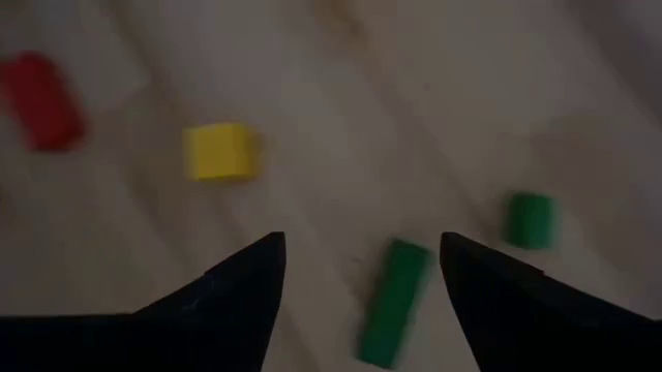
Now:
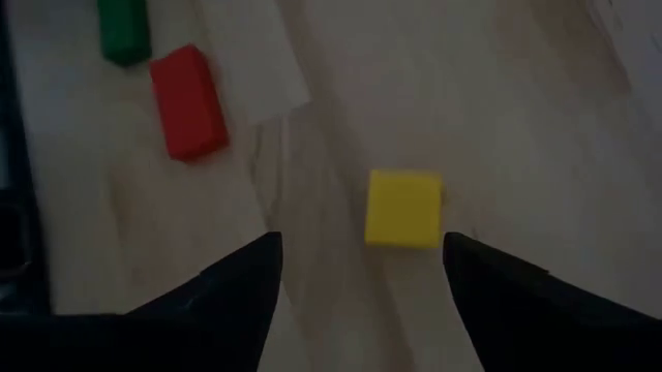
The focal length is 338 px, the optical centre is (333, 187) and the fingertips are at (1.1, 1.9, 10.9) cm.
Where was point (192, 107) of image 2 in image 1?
[46, 106]
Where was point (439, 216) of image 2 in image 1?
[244, 152]
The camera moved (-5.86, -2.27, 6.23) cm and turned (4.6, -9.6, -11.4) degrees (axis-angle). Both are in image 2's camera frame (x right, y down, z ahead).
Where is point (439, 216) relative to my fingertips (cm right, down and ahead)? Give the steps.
Same point in image 1: (244, 152)
Lens distortion: small
Without the rotation = (244, 152) rotated by (-4.6, 9.6, 11.4) degrees = (308, 169)
Disparity in x = 308 - 439 = -131 px
Pixels from centre = 308 - 333 = -25 px
Depth = (focal length · move right - pixels from centre · move ahead) / disparity = (338 · (-5.86) - (-25) · 6.23) / (-131) = (-1980.68 - (-155.75)) / (-131) = -1824.93 / (-131) = 13.9 cm
Right of the camera = (x - centre x) · depth / focal length = (439 - 333) · 13.9 / 338 = 4.4 cm
Down from the camera = (y - centre y) · depth / focal length = (216 - 187) · 13.9 / 338 = 1.2 cm
From the fingertips = (right, down, depth) - fingertips = (4.4, 1.2, 13.9) - (1.1, 1.9, 10.9) = (3.3, -0.7, 3.0) cm
Would the fingertips close on that exact spot? no
